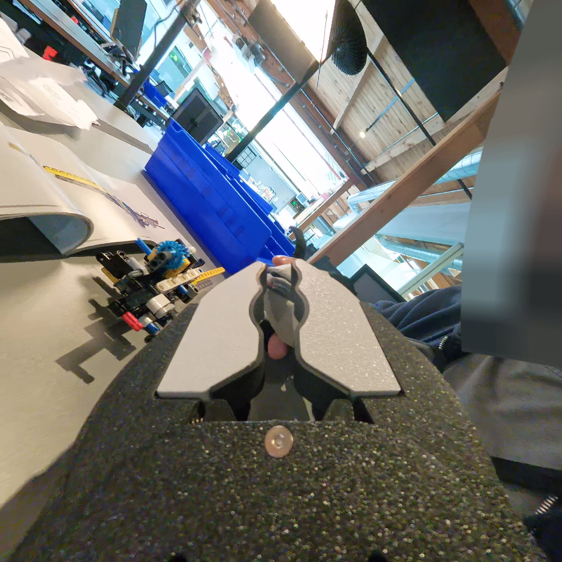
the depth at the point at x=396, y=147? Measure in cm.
around 416.9 centimeters
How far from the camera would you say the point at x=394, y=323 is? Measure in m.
around 0.416 meters
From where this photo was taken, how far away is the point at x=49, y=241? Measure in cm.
around 16.7 centimeters
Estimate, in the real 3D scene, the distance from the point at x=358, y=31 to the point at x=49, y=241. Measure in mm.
around 1748 millimeters
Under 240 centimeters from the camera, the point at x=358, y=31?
yes
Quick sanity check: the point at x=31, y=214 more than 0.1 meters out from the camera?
yes
